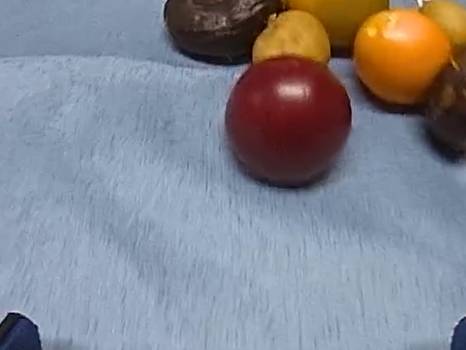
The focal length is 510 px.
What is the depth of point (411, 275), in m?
0.144
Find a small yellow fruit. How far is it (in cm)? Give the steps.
Location: (294, 32)
Edges: (258, 36), (328, 37)
Size in pixels = √((328 − 258)² + (37 − 36)²) = 70 px
Physical size ≈ 2.5 cm
Depth = focal length × physical size / size in pixels = 510 × 2.5 / 70 = 18.2 cm
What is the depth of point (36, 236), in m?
0.144
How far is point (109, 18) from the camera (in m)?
0.200
